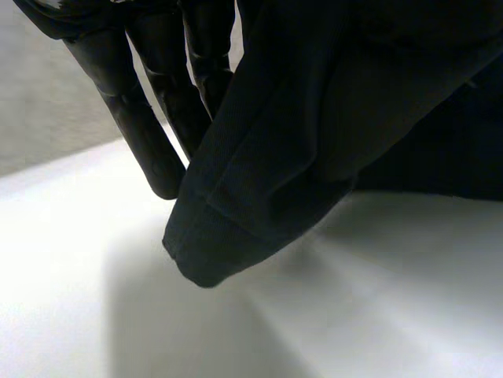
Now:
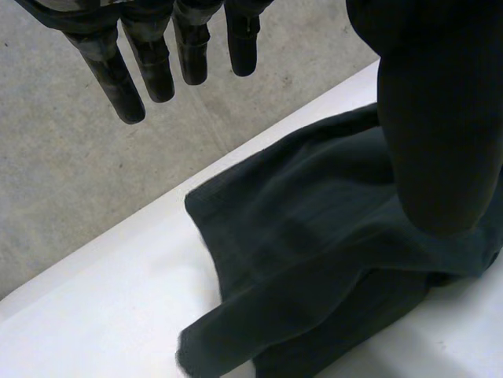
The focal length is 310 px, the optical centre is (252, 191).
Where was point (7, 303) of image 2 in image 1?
out of view
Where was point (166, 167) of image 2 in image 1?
[90, 119]
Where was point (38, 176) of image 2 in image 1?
out of view
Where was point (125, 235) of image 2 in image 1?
[10, 190]
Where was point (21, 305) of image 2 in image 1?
out of view
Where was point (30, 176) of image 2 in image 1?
out of view
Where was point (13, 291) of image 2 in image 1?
out of view
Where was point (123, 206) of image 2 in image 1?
[20, 155]
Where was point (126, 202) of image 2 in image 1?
[24, 151]
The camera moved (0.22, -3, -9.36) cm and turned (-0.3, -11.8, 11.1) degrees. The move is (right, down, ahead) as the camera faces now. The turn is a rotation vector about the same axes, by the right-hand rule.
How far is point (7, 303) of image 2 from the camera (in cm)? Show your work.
Match in image 1: out of view, so can't triangulate
Depth by eye ≈ 56.7 cm
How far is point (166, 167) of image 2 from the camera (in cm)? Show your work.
Match in image 1: (90, 119)
Lens distortion: small
Without the rotation = (90, 119) rotated by (0.3, 11.8, -11.1) degrees = (154, 147)
Disparity in y = 147 - 167 = -20 px
Pixels from centre = 147 - 191 = -44 px
Depth = (focal length · move down - pixels from centre · move ahead) / disparity = (310 · (-3) - (-44) · (-9.36)) / (-20) = (-930 - 411.84) / (-20) = -1341.84 / (-20) = 67.1 cm
